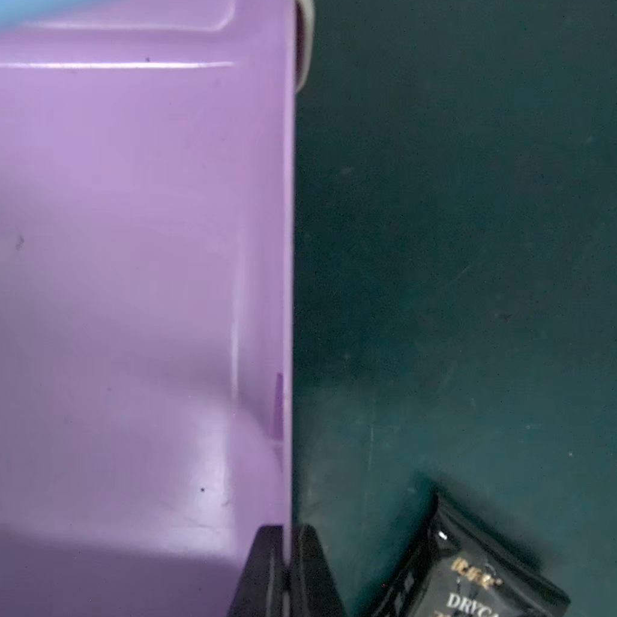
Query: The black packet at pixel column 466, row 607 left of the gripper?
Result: No
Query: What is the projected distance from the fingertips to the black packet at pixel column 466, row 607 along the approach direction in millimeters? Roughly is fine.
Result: About 15 millimeters
